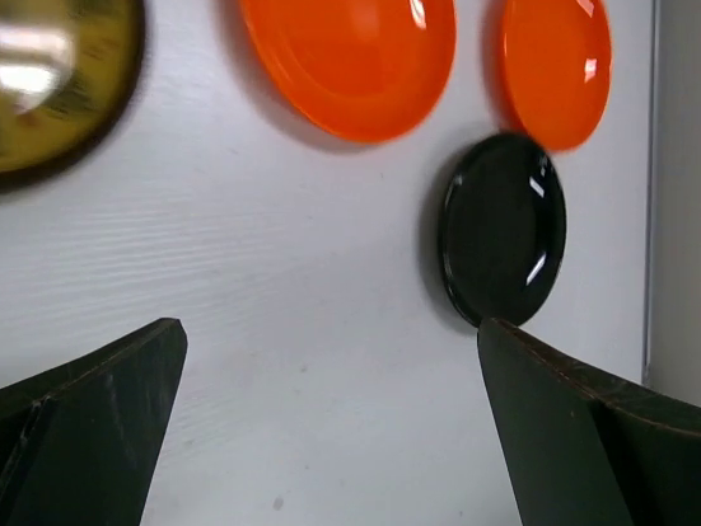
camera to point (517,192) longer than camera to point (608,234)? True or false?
False.

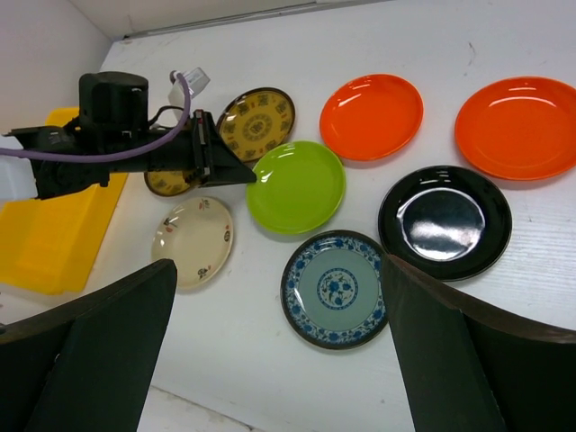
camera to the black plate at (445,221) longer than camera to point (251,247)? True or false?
False.

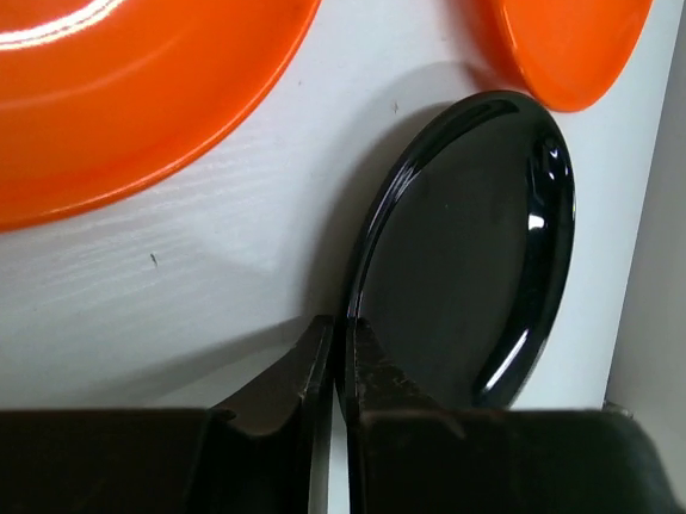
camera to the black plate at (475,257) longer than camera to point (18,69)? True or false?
True.

